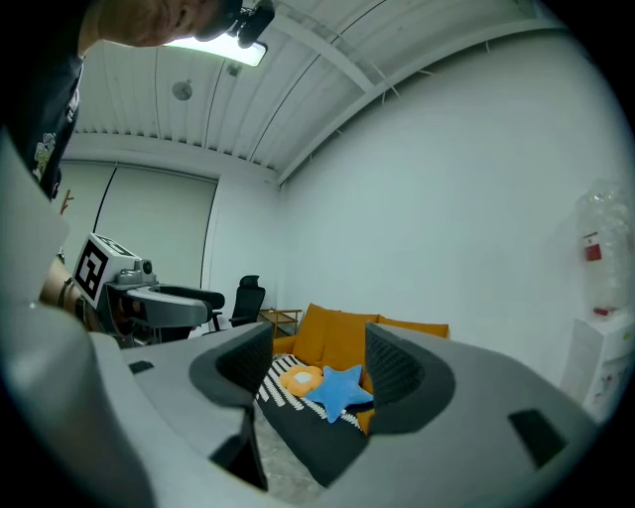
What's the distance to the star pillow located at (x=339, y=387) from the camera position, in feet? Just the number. 2.0
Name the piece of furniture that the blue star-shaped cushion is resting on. The orange sofa
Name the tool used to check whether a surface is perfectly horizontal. A spirit level
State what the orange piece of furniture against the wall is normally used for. Sitting or lounging
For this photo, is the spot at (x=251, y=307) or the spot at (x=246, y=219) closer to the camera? spot at (x=251, y=307)
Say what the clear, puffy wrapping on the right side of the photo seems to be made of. It seems to be made of clear plastic.
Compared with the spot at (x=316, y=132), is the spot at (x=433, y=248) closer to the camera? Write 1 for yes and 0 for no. 1
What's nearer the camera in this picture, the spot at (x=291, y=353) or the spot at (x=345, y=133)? spot at (x=291, y=353)
